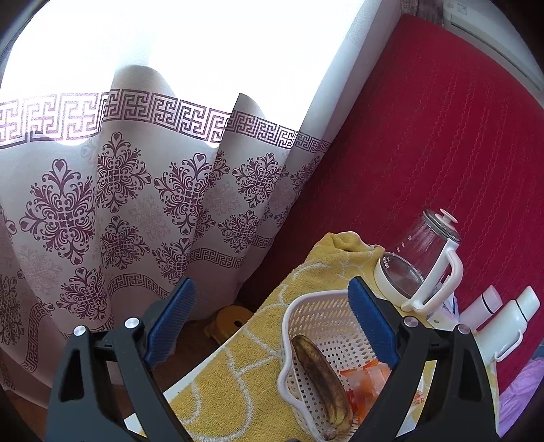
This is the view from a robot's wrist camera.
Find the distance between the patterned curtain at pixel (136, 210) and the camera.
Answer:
Approximately 34.2 centimetres.
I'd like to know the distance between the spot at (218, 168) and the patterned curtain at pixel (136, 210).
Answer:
Approximately 21.9 centimetres.
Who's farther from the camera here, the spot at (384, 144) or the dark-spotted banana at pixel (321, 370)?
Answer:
The spot at (384, 144).
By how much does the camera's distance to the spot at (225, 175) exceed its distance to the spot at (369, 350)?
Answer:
Approximately 28.8 centimetres.
